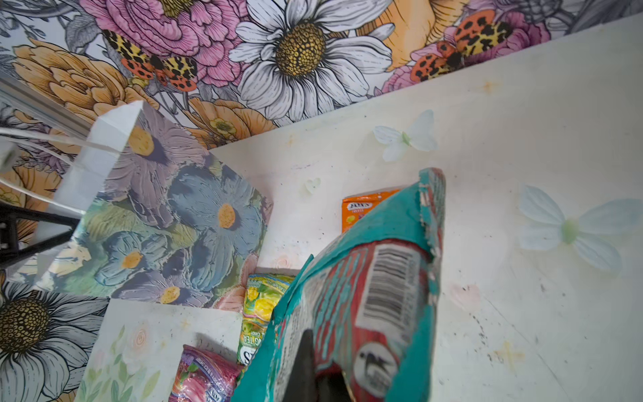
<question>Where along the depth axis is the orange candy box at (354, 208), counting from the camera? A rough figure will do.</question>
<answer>0.37 m</answer>
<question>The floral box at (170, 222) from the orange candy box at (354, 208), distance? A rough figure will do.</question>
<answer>0.26 m</answer>
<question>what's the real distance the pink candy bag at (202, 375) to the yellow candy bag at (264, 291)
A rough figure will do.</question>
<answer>0.16 m</answer>
